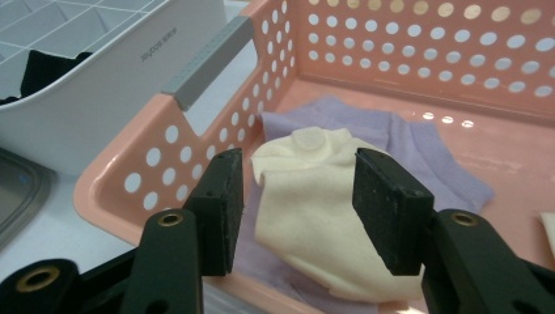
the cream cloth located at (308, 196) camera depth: 138 mm
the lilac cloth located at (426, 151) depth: 191 mm
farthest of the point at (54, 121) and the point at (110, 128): The point at (110, 128)
